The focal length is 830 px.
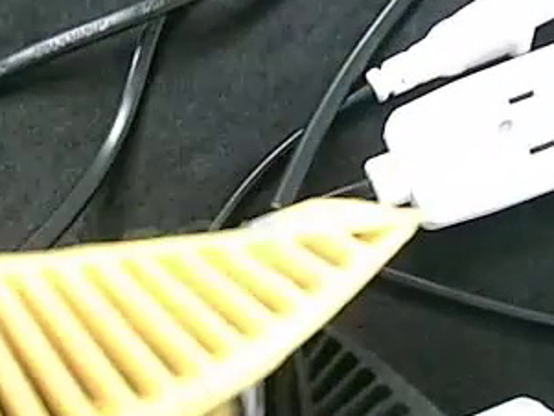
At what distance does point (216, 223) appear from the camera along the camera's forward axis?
7.69 inches

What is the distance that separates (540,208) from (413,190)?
36 millimetres

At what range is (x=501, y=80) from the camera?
0.603 feet

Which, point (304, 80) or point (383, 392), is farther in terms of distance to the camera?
point (304, 80)

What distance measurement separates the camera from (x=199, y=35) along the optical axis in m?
0.207

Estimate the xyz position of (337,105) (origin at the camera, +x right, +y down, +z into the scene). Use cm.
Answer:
(1.4, -2.4, 19.6)

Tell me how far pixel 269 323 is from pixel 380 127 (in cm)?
12.6

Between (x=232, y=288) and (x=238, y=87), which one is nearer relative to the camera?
(x=232, y=288)

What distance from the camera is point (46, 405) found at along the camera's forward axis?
0.070 metres

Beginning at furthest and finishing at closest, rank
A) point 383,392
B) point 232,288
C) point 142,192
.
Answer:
point 142,192 → point 383,392 → point 232,288

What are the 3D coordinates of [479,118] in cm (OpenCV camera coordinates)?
(4.4, -1.9, 18.3)

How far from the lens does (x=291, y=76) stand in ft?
0.671

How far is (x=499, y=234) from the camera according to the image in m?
0.198

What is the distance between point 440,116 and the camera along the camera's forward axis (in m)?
0.184

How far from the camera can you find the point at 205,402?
7.5 centimetres

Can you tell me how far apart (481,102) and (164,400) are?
0.129 m

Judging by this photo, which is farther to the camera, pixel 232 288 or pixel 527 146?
pixel 527 146

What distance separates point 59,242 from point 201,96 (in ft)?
0.161

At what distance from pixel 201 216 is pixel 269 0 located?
0.056 meters

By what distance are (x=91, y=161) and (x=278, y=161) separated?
0.150ft

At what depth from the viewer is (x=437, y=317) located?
19.5 cm

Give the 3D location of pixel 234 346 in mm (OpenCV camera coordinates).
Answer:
(-4, 13, 79)

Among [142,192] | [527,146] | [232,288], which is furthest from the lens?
[142,192]
